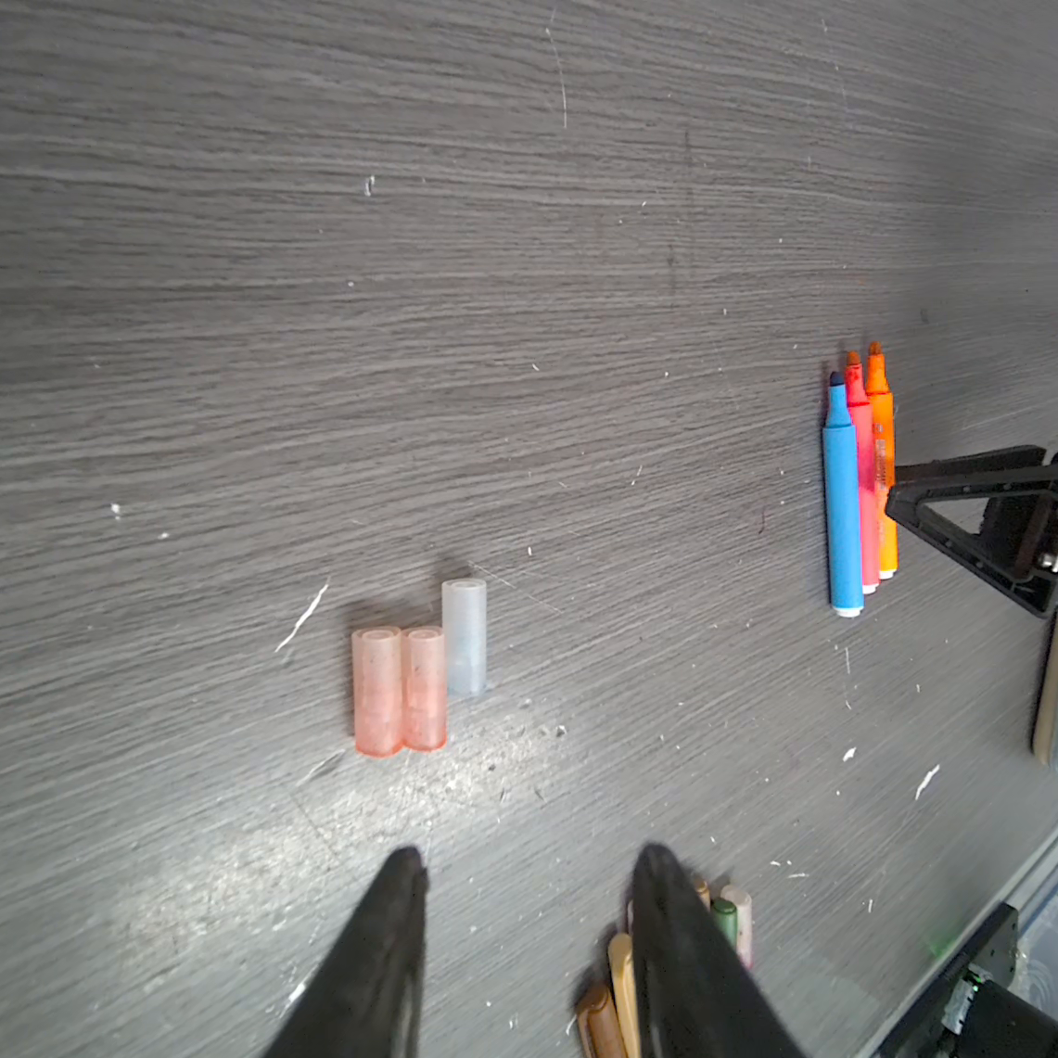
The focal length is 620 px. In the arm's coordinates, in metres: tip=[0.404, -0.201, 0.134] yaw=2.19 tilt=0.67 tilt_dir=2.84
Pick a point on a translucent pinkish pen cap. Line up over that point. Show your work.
Translucent pinkish pen cap: at (376, 643)
Where the gripper would land: (312, 679)
Error right in the picture: about 0.016 m
Error up in the picture: about 0.011 m
Picture right, in the arm's axes = (cos(yaw), sin(yaw)) = (cos(2.19), sin(2.19)) = (-0.580, 0.814)
Picture up, in the arm's axes = (-sin(yaw), cos(yaw)) = (-0.814, -0.580)
Move = error right * picture right + error up * picture up = 0.016 * (-0.580, 0.814) + 0.011 * (-0.814, -0.580) = (-0.018, 0.007) m
New position = tip + move = (0.404, -0.201) + (-0.018, 0.007) = (0.386, -0.194) m
Distance to move = sqrt((-0.018)^2 + 0.007^2) = 0.019 m
Already lined up (within 0.02 m)? 0.019 < 0.02, so yes
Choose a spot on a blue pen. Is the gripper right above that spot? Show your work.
Blue pen: at (839, 430)
Where the gripper would land: (312, 679)
Error right in the picture: about 0.261 m
Error up in the picture: about 0.082 m
Picture right, in the arm's axes = (cos(yaw), sin(yaw)) = (cos(2.19), sin(2.19)) = (-0.580, 0.814)
Picture up, in the arm's axes = (-sin(yaw), cos(yaw)) = (-0.814, -0.580)
Move = error right * picture right + error up * picture up = 0.261 * (-0.580, 0.814) + 0.082 * (-0.814, -0.580) = (-0.218, 0.165) m
New position = tip + move = (0.404, -0.201) + (-0.218, 0.165) = (0.186, -0.036) m
Distance to move = sqrt((-0.218)^2 + 0.165^2) = 0.273 m
Lined up (within 0.02 m)? 0.273 >= 0.02, so no
